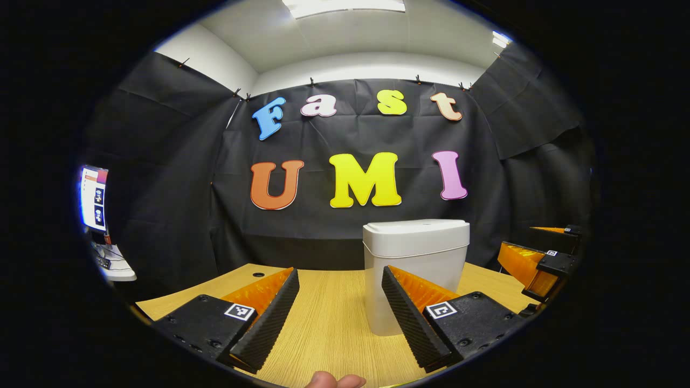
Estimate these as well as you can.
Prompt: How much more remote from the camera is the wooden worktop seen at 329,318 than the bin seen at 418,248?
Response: 9.8 centimetres.

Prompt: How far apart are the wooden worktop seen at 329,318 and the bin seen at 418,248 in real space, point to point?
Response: 31.1 centimetres.

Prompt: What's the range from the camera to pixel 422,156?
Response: 80.3 centimetres.

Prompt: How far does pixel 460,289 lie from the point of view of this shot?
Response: 36.5 centimetres.

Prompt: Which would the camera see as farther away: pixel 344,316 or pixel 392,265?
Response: Pixel 344,316.

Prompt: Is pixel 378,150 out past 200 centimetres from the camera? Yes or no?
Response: No.

